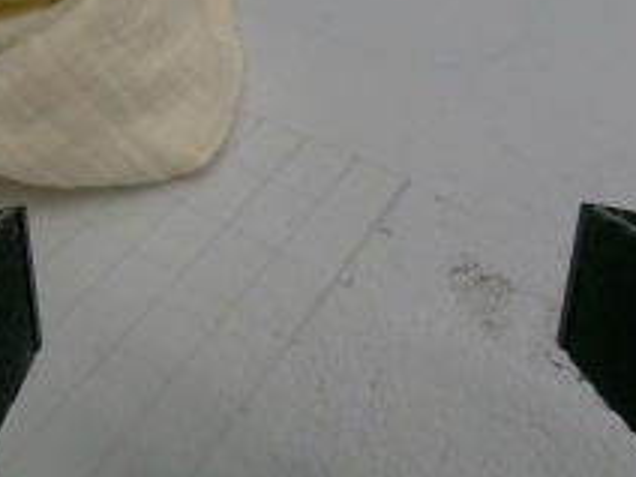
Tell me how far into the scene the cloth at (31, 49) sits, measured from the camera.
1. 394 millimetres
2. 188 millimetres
2
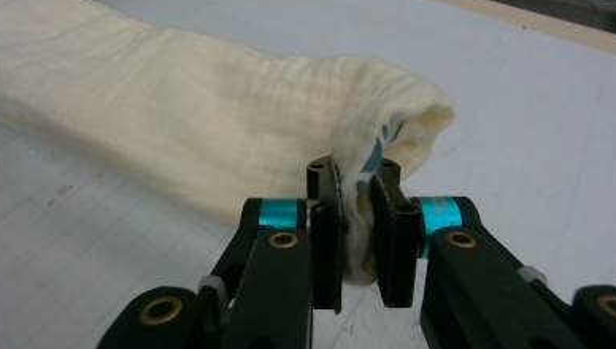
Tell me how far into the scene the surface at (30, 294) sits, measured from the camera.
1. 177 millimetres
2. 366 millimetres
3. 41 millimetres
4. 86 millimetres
1
